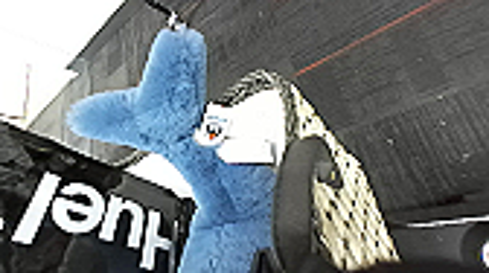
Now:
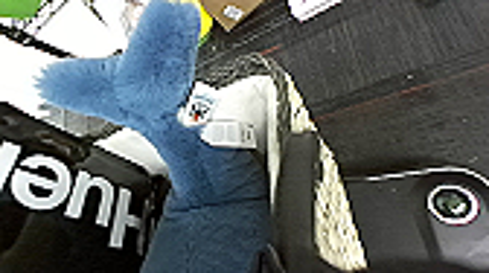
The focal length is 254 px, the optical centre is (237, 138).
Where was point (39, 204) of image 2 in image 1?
[75, 228]
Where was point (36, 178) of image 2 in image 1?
[73, 204]
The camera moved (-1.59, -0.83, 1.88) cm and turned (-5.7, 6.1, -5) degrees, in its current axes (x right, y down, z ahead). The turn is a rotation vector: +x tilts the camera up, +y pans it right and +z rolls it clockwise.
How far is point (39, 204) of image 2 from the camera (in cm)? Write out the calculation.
In image 1: (75, 228)
Lens distortion: small
With the camera's turn undone = (75, 228) rotated by (5.7, -6.1, 5) degrees = (33, 190)
Disparity in y = 190 - 204 = -14 px
Pixels from centre = 190 - 138 = 52 px
Depth = (focal length * move down - pixels from centre * move ahead) / disparity = (254 * (-0.83) - 52 * 1.88) / (-14) = (-210.82 - 97.76) / (-14) = -308.58 / (-14) = 22.0 cm
